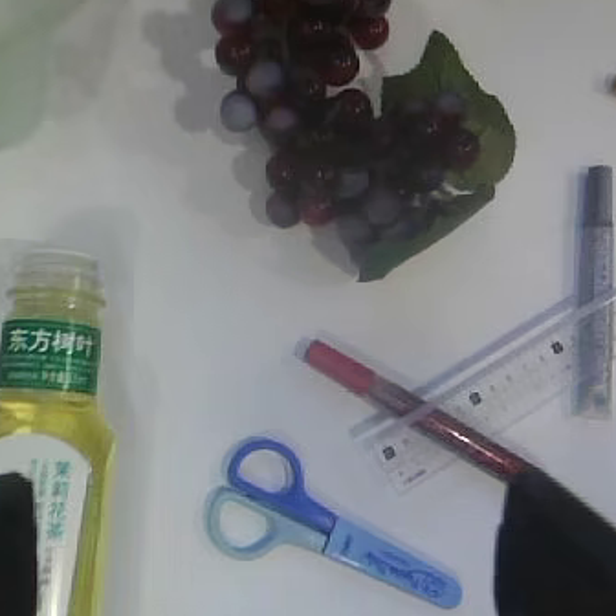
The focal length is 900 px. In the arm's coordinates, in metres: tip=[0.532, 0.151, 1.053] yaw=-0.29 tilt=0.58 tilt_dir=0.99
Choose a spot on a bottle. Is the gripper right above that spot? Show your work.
Bottle: pixel (41, 428)
Going straight down, the gripper lands at: (137, 485)
Offset right in the image: about -0.040 m
Offset up in the image: about 0.022 m
Image right, in the arm's axes = (cos(yaw), sin(yaw)) = (cos(-0.29), sin(-0.29)) = (0.958, -0.286)
Image up, in the arm's axes = (-sin(yaw), cos(yaw)) = (0.286, 0.958)
Move = offset right * image right + offset up * image up = -0.040 * (0.958, -0.286) + 0.022 * (0.286, 0.958) = (-0.032, 0.033) m
New position = tip + move = (0.532, 0.151) + (-0.032, 0.033) = (0.500, 0.184) m
Distance to move = sqrt((-0.032)^2 + 0.033^2) = 0.046 m
Lined up (within 0.02 m)? 0.046 >= 0.02, so no
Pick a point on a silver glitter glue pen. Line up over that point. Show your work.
Silver glitter glue pen: pixel (594, 253)
Going straight down, the gripper lands at: (137, 485)
Offset right in the image: about 0.224 m
Offset up in the image: about 0.115 m
Image right, in the arm's axes = (cos(yaw), sin(yaw)) = (cos(-0.29), sin(-0.29)) = (0.958, -0.286)
Image up, in the arm's axes = (-sin(yaw), cos(yaw)) = (0.286, 0.958)
Move = offset right * image right + offset up * image up = 0.224 * (0.958, -0.286) + 0.115 * (0.286, 0.958) = (0.247, 0.046) m
New position = tip + move = (0.532, 0.151) + (0.247, 0.046) = (0.779, 0.197) m
Distance to move = sqrt(0.247^2 + 0.046^2) = 0.251 m
Lined up before the move (within 0.02 m)? 0.251 >= 0.02, so no
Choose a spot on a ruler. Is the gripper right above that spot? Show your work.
Ruler: pixel (527, 367)
Going straight down, the gripper lands at: (137, 485)
Offset right in the image: about 0.184 m
Offset up in the image: about 0.057 m
Image right, in the arm's axes = (cos(yaw), sin(yaw)) = (cos(-0.29), sin(-0.29)) = (0.958, -0.286)
Image up, in the arm's axes = (-sin(yaw), cos(yaw)) = (0.286, 0.958)
Move = offset right * image right + offset up * image up = 0.184 * (0.958, -0.286) + 0.057 * (0.286, 0.958) = (0.193, 0.002) m
New position = tip + move = (0.532, 0.151) + (0.193, 0.002) = (0.725, 0.153) m
Distance to move = sqrt(0.193^2 + 0.002^2) = 0.193 m
Lined up (within 0.02 m)? 0.193 >= 0.02, so no
